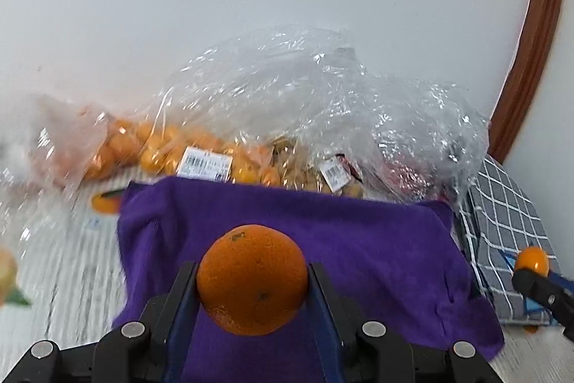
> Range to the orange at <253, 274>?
Roughly 10.2 centimetres from the viewpoint.
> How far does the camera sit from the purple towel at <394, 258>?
That's 32.1 centimetres.
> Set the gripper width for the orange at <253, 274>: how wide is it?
I'd say 4.1 centimetres.
